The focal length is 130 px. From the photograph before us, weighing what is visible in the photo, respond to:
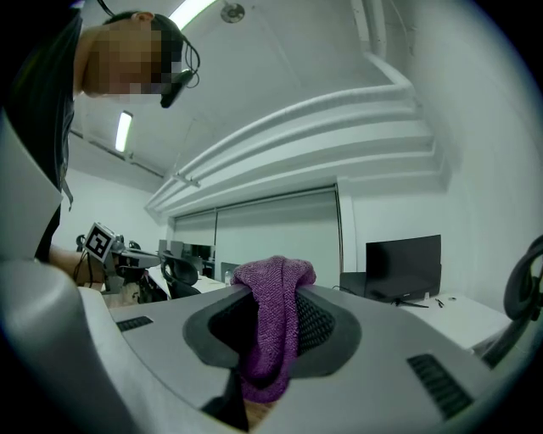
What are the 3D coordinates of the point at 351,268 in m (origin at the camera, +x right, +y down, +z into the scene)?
(0.566, 0.388, 0.835)

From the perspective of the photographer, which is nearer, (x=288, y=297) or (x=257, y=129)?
(x=288, y=297)

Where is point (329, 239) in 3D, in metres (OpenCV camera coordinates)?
(0.513, 0.220, 1.154)

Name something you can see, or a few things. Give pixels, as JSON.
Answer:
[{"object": "cloth", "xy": [273, 326]}]

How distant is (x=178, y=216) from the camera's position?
258.3 cm

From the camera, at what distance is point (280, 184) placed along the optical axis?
4.163 feet

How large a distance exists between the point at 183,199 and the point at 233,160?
161.0 cm

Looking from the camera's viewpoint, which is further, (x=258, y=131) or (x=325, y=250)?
(x=325, y=250)

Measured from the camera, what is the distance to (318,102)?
0.597 m

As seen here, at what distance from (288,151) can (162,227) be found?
3437 mm

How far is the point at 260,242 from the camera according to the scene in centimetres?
149.4

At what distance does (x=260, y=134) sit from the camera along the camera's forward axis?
1.474 metres

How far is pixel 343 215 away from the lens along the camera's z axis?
3.106 ft

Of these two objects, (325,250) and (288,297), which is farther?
(325,250)

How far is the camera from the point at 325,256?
1139mm

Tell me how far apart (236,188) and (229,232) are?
0.636 meters

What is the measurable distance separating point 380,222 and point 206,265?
7.575ft

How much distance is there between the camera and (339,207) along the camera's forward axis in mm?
1142
